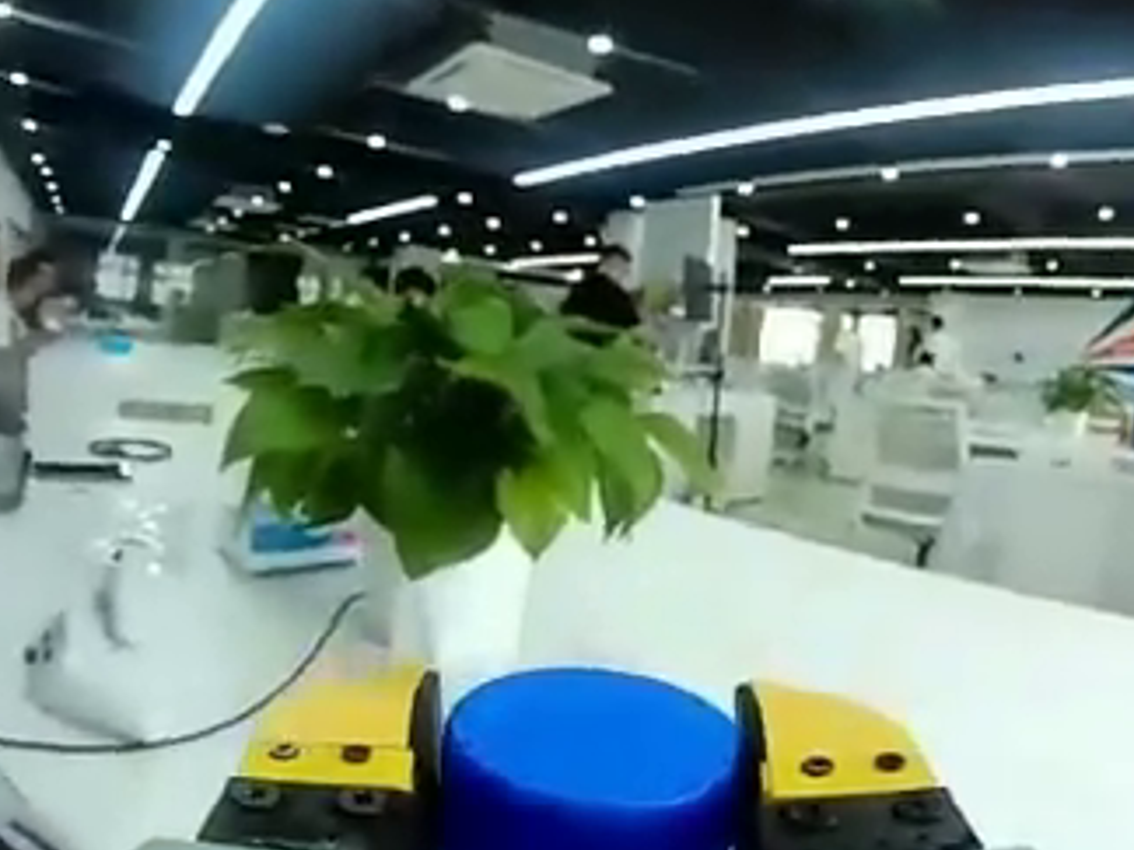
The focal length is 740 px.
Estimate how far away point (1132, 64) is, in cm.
287.7
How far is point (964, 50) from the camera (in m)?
3.198
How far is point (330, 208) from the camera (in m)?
4.922
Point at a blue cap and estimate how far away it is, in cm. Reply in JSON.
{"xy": [582, 774], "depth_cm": 7.7}
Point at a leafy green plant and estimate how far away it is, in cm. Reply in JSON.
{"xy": [460, 421], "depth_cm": 49.6}
